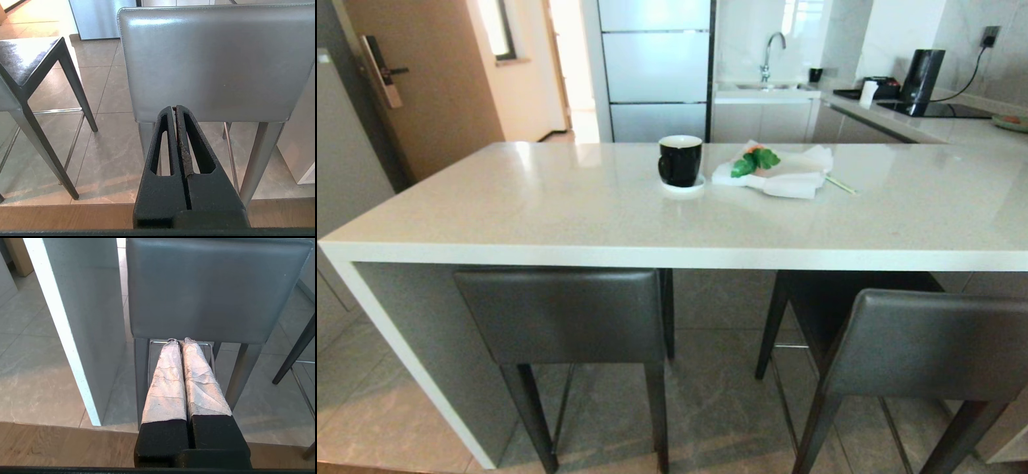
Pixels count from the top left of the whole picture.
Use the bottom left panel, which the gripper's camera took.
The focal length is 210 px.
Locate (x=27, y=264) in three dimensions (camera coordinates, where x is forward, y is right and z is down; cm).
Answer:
(194.2, -117.2, -82.1)

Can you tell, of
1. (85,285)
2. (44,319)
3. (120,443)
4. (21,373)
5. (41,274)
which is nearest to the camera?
(41,274)

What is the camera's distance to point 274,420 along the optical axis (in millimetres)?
977

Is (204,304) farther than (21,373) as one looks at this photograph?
No

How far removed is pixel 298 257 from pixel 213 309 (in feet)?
0.611

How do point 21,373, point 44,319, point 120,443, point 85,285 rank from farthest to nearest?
point 44,319 > point 21,373 > point 120,443 > point 85,285

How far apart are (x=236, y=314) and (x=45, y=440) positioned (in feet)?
2.857

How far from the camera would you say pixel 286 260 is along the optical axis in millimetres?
409

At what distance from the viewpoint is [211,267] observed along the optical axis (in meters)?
0.429

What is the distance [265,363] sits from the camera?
4.082 feet

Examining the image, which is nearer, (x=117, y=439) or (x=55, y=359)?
(x=117, y=439)

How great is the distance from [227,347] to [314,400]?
0.530 metres

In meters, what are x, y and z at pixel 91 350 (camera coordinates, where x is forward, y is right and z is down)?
(0.724, -0.223, -0.018)

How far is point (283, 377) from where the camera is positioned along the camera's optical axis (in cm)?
107.9

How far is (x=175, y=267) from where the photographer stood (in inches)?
16.98

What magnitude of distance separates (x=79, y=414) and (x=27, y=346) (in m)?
0.611

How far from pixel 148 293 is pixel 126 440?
2.146 ft

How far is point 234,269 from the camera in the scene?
43.0 centimetres

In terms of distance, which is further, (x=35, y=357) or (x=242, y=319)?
(x=35, y=357)

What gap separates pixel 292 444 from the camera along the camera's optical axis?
894mm

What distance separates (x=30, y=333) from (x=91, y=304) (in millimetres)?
907

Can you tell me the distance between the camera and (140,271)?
0.441m

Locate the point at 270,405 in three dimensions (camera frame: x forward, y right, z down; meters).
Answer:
(1.033, 0.556, 0.243)
